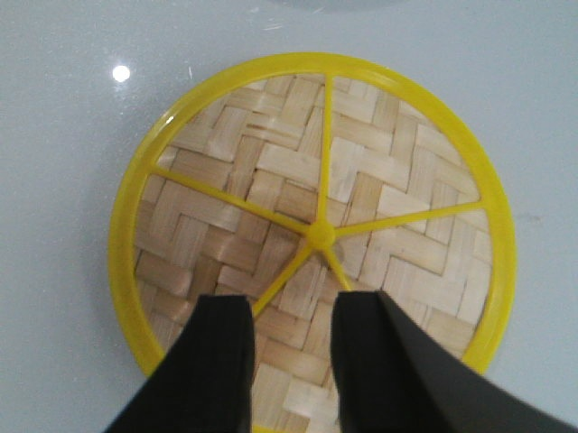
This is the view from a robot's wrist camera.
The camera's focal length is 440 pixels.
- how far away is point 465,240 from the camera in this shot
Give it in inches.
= 9.4
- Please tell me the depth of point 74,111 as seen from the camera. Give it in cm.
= 26.7
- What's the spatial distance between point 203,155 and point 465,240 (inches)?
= 5.8
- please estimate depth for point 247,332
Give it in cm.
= 9.9
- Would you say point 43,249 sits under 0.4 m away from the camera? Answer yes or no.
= Yes.
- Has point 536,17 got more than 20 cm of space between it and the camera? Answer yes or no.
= Yes.
